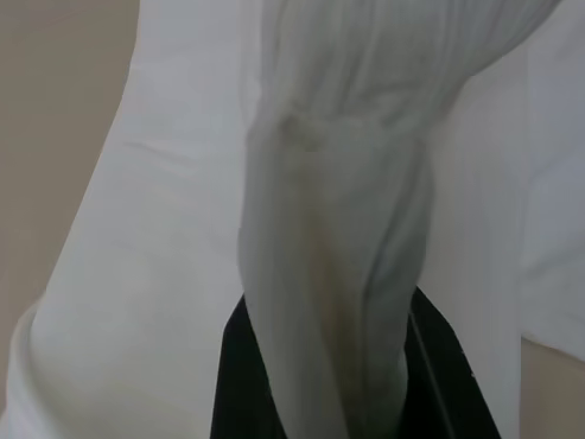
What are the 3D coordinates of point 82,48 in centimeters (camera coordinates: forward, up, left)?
(19.2, 7.2, 8.9)

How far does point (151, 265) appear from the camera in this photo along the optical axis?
0.166 metres

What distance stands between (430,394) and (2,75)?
22.2cm

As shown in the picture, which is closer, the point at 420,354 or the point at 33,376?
the point at 420,354

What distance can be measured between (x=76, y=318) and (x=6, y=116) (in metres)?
0.099

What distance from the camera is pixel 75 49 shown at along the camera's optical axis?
19.4 cm

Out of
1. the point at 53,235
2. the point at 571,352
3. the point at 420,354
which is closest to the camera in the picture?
the point at 420,354

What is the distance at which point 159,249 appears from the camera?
166 mm

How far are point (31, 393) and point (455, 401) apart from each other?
0.146 m

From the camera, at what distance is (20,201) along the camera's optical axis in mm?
189

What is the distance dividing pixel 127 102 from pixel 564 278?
15.9 centimetres

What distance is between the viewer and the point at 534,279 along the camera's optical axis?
139mm

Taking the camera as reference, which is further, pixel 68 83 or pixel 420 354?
pixel 68 83

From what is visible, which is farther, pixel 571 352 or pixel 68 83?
pixel 68 83

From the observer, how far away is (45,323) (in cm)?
17.1

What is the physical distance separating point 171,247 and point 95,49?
93mm

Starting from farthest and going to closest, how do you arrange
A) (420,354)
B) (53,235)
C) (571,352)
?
(53,235)
(571,352)
(420,354)

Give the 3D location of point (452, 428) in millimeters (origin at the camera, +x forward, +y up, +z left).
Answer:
(61, -27, -20)

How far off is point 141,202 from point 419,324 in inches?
4.93

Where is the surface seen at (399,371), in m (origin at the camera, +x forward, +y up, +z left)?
(0.071, -0.023, -0.016)

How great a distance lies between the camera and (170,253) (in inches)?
6.51

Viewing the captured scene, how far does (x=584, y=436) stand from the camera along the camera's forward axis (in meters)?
0.133

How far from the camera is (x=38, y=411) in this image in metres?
0.151
